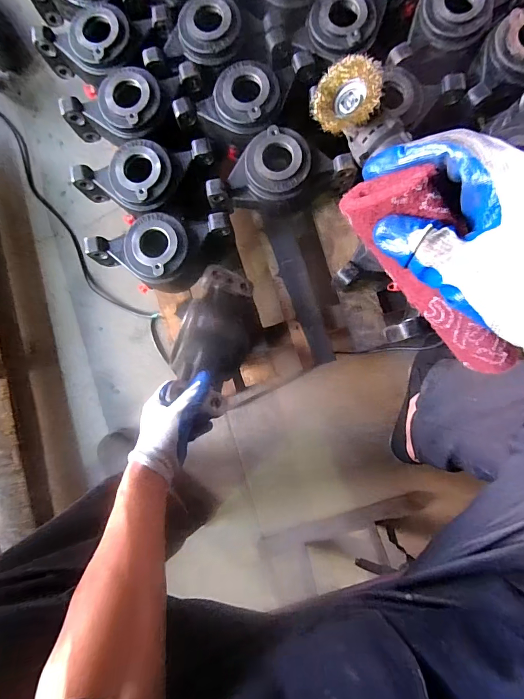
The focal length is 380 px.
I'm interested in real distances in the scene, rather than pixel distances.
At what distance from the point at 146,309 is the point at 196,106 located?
376 millimetres

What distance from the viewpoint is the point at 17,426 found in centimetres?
77.1

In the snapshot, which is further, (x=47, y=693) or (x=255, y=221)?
(x=255, y=221)

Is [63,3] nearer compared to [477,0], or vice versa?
[477,0]

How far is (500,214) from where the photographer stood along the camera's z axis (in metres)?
0.194

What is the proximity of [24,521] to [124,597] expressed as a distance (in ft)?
1.817

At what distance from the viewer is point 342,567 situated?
2.263 feet

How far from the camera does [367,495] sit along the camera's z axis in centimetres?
72.6

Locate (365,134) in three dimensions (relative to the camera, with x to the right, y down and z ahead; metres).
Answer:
(0.143, -0.297, 0.522)

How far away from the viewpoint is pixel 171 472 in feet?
1.509

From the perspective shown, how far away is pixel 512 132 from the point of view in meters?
0.448

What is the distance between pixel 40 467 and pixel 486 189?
0.869m

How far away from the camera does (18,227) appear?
0.804 metres

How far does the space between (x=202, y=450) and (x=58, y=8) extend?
0.825 meters

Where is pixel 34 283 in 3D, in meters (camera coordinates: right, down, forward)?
(-0.480, -0.138, 0.796)

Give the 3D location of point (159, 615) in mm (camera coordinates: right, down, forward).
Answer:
(-95, 245, 348)

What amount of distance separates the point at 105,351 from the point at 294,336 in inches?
15.87

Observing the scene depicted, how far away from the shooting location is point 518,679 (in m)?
0.220

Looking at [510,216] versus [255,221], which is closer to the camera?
[510,216]

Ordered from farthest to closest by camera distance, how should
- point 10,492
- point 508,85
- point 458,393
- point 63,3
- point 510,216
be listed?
1. point 10,492
2. point 63,3
3. point 508,85
4. point 458,393
5. point 510,216

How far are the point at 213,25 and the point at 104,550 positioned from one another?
73.7 cm

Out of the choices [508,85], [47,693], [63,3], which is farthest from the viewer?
[63,3]

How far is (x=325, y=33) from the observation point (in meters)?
0.570
